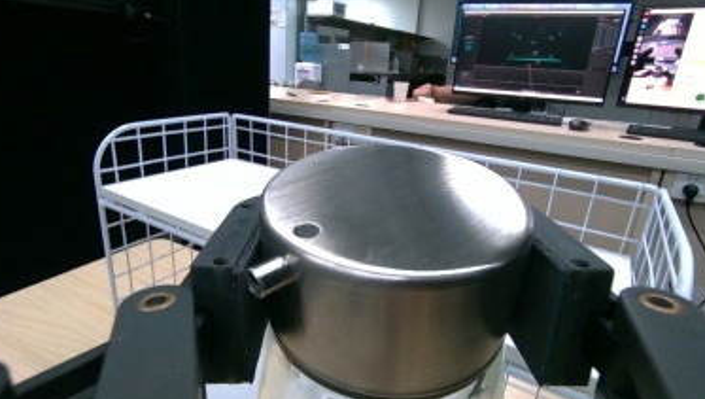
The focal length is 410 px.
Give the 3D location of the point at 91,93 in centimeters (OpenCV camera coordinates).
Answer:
(-87.1, -35.4, 133.5)

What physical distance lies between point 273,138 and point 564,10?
1325 mm

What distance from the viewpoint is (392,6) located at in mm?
5569

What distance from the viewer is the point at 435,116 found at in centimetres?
157.9

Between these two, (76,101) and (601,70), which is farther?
(601,70)

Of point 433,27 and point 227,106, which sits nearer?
point 227,106

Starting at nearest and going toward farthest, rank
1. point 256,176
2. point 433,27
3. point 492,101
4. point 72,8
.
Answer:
1. point 256,176
2. point 72,8
3. point 492,101
4. point 433,27

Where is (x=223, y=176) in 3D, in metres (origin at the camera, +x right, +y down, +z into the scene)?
(-0.126, -0.022, 0.399)

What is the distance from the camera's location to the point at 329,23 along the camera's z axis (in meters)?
5.41

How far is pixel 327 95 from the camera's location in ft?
7.07

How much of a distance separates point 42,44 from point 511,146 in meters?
1.51

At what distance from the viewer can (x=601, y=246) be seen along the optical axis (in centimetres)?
138.1

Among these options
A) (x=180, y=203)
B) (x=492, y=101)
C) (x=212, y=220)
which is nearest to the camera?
(x=212, y=220)

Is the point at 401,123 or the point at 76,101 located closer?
the point at 76,101

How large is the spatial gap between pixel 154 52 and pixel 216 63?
289mm

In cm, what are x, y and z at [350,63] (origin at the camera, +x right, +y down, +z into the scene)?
(-2.4, -171.4, 515.8)

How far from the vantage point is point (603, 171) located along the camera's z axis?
4.385 feet

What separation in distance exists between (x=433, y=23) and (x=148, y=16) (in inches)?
192.62

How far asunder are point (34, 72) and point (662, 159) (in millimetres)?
1865

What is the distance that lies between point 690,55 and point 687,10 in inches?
5.86

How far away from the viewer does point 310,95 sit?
2095 millimetres

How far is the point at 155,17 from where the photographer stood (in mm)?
1375

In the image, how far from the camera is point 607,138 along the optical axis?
51.54 inches
